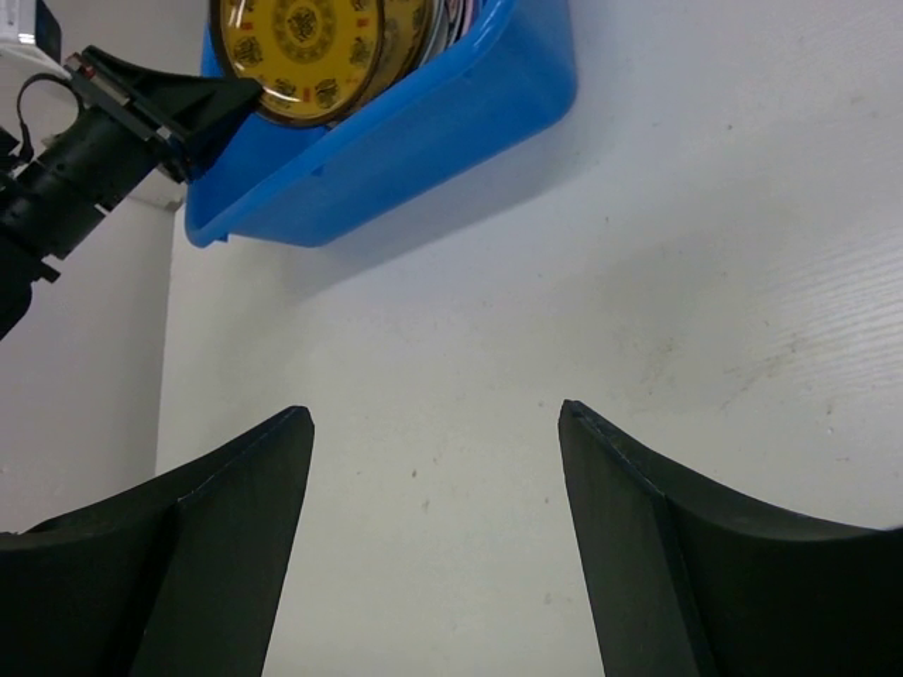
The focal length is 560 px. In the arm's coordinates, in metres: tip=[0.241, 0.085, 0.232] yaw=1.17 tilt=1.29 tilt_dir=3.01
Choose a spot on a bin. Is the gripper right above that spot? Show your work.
Bin: at (466, 113)
Where the gripper would land: (711, 463)
Offset right in the picture ~ -0.105 m
Offset up in the picture ~ 0.242 m
Picture right, in the arm's axes = (cos(yaw), sin(yaw)) = (cos(1.17), sin(1.17)) = (0.390, 0.921)
Picture up, in the arm's axes = (-sin(yaw), cos(yaw)) = (-0.921, 0.390)
Move = offset right * picture right + offset up * picture up = -0.105 * (0.390, 0.921) + 0.242 * (-0.921, 0.390) = (-0.264, -0.002) m
Goal = tip + move = (0.241, 0.085) + (-0.264, -0.002) = (-0.023, 0.083) m
Length of the move = sqrt((-0.264)**2 + (-0.002)**2) = 0.264 m
Lined up (within 0.02 m)? 0.264 >= 0.02, so no
